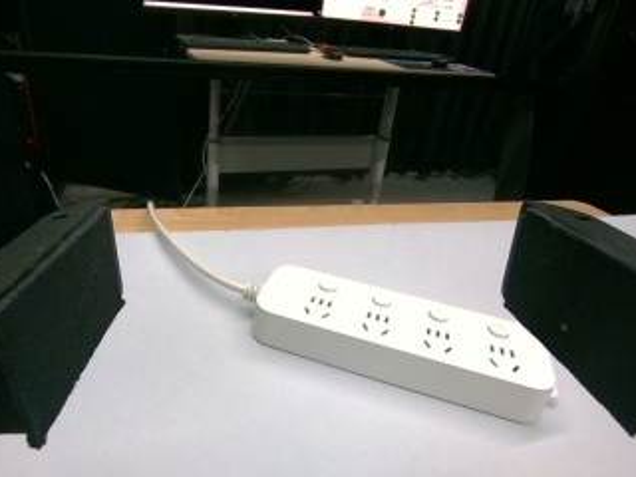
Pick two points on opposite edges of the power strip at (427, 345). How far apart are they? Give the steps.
True size ≈ 26.1 cm
Edges: (202, 273), (554, 386)
Apparent size = √((554 − 202)² + (386 − 273)²) = 370 px
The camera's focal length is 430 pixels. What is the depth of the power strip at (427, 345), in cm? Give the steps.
Distance from the camera = focal length × true size / apparent size = 430 × 26.1 / 370 = 30.3 cm
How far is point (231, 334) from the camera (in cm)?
32.4
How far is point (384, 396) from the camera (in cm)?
28.4
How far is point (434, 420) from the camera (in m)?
0.270
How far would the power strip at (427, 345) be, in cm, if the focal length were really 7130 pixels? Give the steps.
Distance from the camera = focal length × true size / apparent size = 7130 × 26.1 / 370 = 503.0 cm
